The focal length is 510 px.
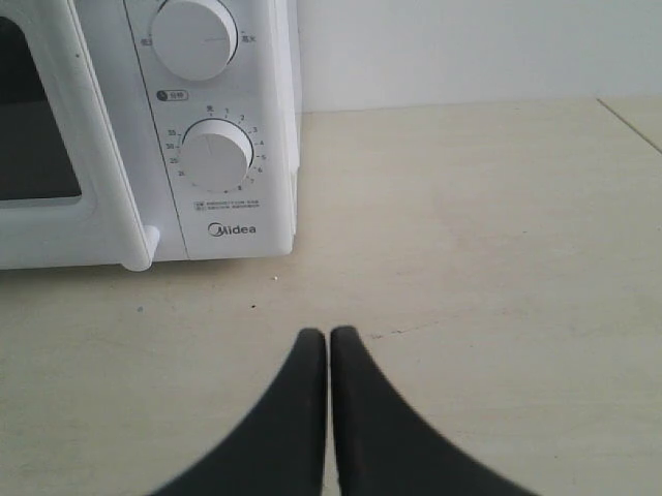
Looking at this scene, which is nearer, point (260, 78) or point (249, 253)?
point (260, 78)

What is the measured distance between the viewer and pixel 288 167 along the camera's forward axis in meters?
0.36

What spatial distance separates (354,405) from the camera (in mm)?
82

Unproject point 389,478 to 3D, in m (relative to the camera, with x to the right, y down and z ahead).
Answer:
(0.007, 0.030, 0.061)

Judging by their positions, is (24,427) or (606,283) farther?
(606,283)

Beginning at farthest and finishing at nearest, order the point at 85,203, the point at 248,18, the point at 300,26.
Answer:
the point at 300,26 → the point at 85,203 → the point at 248,18

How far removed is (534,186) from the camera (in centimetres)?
50.7

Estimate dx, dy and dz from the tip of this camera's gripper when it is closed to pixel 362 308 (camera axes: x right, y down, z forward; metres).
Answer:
(0.025, 0.029, 0.255)

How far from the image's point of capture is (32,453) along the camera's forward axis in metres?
0.29

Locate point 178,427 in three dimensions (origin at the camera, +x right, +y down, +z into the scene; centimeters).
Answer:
(-8.8, 11.8, 30.0)

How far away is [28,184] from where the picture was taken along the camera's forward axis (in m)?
0.36

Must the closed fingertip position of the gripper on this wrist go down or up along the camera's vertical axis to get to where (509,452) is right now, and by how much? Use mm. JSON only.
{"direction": "down", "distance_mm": 91}

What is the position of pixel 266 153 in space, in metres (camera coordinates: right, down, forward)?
(-0.042, -0.048, 0.340)

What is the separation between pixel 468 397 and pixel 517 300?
3.91 inches

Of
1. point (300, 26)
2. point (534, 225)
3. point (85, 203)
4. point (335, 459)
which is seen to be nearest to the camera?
point (335, 459)

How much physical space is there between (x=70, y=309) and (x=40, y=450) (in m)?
0.12

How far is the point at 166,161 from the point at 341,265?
0.16m

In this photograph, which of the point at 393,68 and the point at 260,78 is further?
the point at 393,68

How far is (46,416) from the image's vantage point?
1.013ft

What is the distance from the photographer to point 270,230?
37.8 centimetres

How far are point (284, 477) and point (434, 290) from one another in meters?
0.34

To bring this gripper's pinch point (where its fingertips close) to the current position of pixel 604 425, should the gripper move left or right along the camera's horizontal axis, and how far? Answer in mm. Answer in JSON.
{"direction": "right", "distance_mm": 157}

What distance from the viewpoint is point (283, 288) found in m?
0.40

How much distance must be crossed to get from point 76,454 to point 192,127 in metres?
0.20

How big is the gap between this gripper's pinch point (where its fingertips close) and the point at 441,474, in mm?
60

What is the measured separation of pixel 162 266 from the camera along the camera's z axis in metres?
0.42

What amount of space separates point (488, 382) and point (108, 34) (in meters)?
0.31
